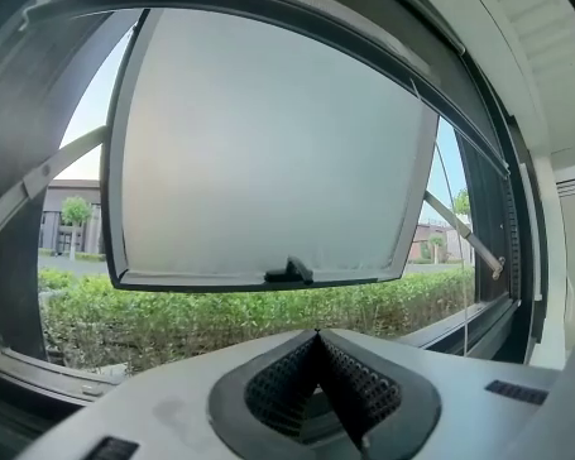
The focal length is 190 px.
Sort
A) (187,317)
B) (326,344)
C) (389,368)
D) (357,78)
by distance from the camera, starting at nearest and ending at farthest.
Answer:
1. (389,368)
2. (326,344)
3. (357,78)
4. (187,317)

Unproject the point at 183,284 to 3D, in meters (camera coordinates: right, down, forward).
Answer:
(-0.222, 0.114, 0.380)

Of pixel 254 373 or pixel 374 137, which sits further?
pixel 374 137

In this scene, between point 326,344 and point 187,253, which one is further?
point 187,253

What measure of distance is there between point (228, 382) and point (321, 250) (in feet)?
1.443

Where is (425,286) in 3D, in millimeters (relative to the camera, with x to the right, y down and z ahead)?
(1343, 556, 1546)

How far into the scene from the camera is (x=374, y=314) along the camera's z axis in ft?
4.750

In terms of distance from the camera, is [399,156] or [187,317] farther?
[187,317]

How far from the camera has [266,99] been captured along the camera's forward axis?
35.5cm

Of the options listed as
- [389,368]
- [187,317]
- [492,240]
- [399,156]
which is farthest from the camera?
[187,317]

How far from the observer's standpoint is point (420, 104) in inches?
18.18

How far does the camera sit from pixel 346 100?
404 mm

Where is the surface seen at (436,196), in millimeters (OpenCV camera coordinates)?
(439, -105, 464)

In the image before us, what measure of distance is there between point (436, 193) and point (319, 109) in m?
0.417

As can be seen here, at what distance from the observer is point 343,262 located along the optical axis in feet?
1.676

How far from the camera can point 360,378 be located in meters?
0.062

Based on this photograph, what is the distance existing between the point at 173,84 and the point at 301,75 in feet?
0.860

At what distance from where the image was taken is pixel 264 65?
33.2cm

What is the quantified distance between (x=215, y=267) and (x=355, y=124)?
477 millimetres

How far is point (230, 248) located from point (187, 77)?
14.01 inches

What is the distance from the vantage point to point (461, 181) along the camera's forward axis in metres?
0.399

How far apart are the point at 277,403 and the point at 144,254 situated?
412 mm

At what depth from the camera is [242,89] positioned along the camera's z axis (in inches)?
13.20
